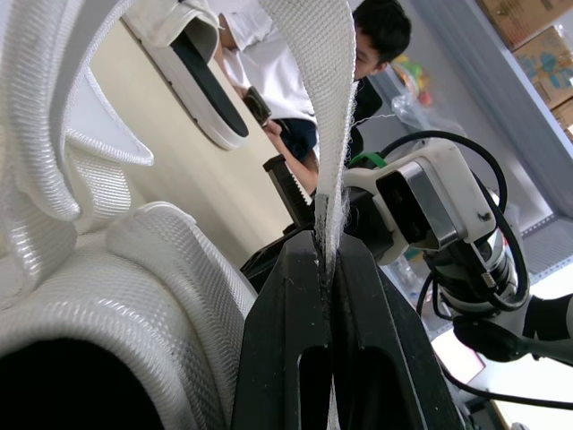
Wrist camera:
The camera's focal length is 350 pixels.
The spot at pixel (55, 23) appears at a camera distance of 5 cm.
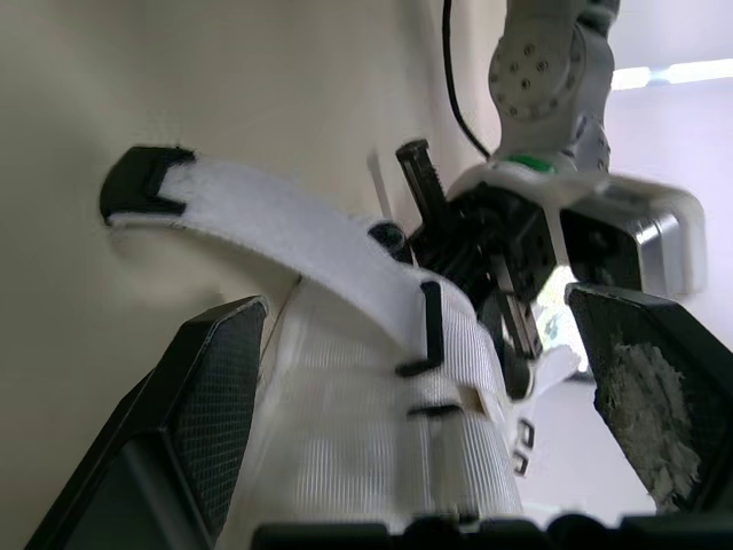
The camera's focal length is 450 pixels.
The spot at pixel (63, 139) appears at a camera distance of 8 cm.
